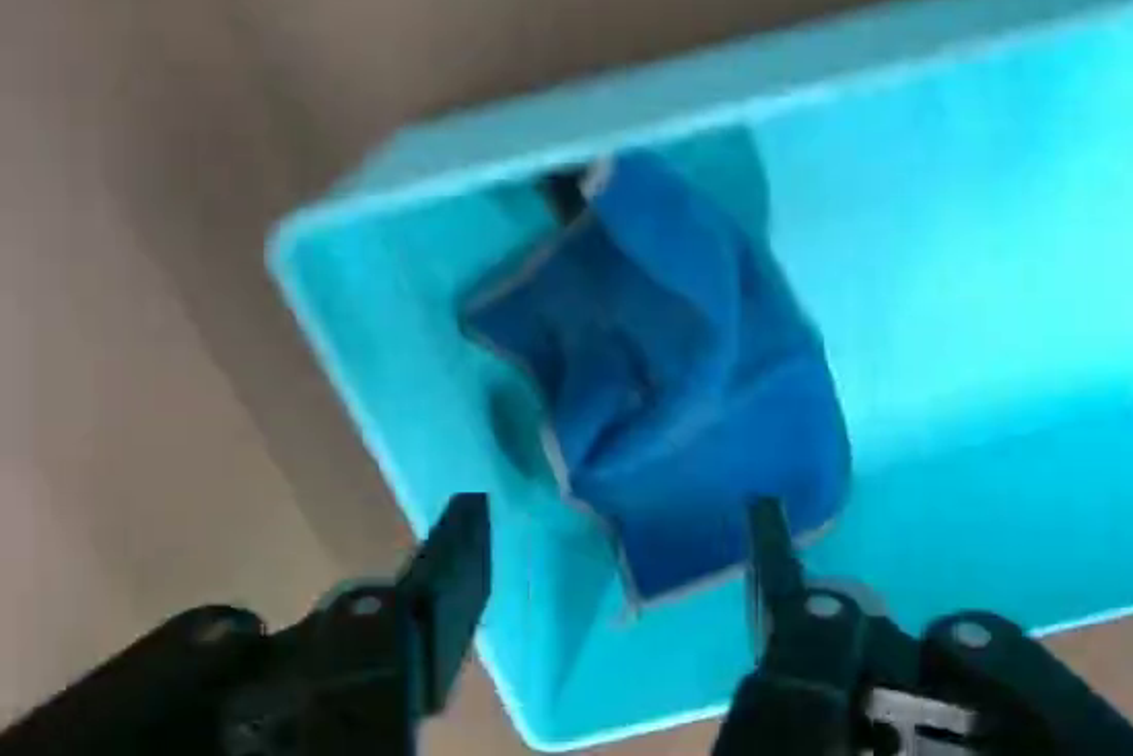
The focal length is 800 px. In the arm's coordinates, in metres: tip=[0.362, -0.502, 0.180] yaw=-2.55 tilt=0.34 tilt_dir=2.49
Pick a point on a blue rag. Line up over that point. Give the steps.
Blue rag: at (670, 353)
Where the gripper would land: (599, 235)
Gap right in the picture: about 0.024 m
Gap up in the picture: about -0.043 m
Picture right, in the arm's axes = (cos(yaw), sin(yaw)) = (cos(-2.55), sin(-2.55)) = (-0.830, -0.558)
Picture up, in the arm's axes = (-sin(yaw), cos(yaw)) = (0.558, -0.830)
Move = gap right * picture right + gap up * picture up = 0.024 * (-0.830, -0.558) + (-0.043) * (0.558, -0.830) = (-0.044, 0.022) m
Target = tip + move = (0.362, -0.502) + (-0.044, 0.022) = (0.318, -0.480) m
Distance to move = sqrt((-0.044)^2 + 0.022^2) = 0.049 m
Lined up already (within 0.02 m)? 0.049 >= 0.02, so no
